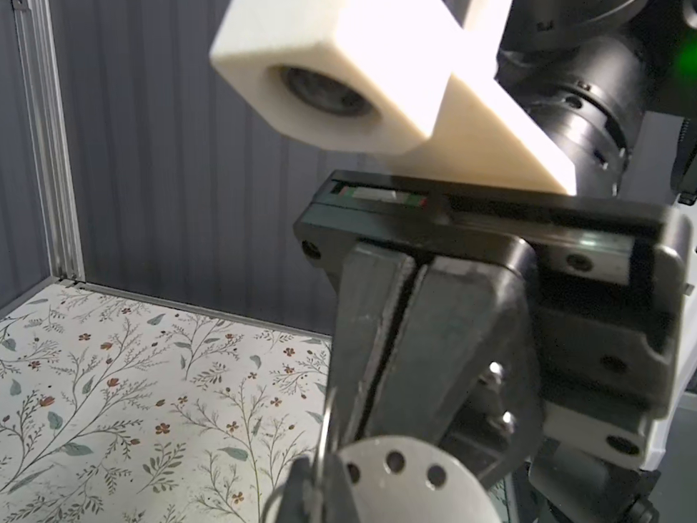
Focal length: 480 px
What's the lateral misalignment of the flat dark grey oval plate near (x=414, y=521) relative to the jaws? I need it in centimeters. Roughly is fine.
right 2 cm
